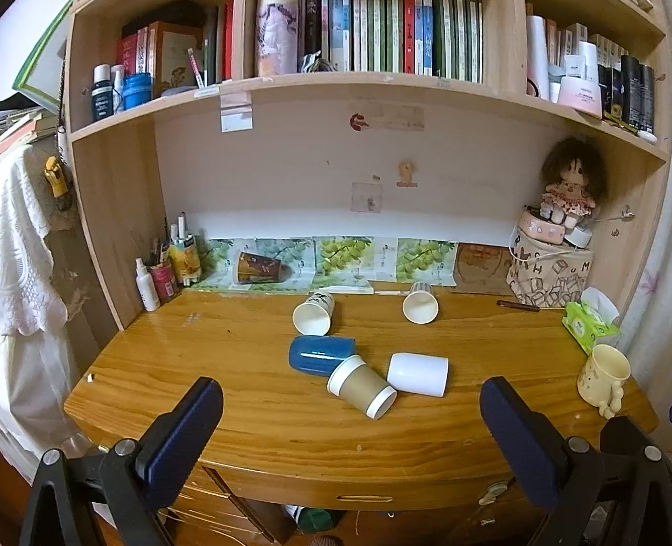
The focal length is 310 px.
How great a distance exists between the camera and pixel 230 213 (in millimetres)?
761

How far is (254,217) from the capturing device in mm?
760

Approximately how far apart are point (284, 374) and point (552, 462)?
484 mm

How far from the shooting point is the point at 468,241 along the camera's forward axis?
0.74m

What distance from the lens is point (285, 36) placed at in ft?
1.12

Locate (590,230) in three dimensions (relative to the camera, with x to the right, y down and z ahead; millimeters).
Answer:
(634, -120, 574)

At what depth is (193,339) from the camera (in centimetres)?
57.7

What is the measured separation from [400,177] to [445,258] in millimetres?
242

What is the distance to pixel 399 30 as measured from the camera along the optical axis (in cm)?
40.5

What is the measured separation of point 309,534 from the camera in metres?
0.75

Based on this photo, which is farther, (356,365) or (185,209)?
(185,209)

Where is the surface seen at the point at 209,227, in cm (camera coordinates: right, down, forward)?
(-34.1, -12.6, 78.1)

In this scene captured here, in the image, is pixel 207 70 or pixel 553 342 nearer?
pixel 207 70

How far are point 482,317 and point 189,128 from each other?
83.5 centimetres

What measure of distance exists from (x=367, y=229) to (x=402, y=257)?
11.7 cm

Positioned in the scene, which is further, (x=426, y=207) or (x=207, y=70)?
(x=426, y=207)

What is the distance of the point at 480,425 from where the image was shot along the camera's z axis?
38.5cm

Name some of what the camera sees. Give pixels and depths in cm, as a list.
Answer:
- cream mug (602, 378): 34.2 cm
- dark printed cup (257, 267): 73.6 cm
- paper cup (362, 386): 40.6 cm
- green tissue pack (590, 322): 48.1 cm
- blue cup (320, 353): 47.1 cm
- doll (571, 193): 54.8 cm
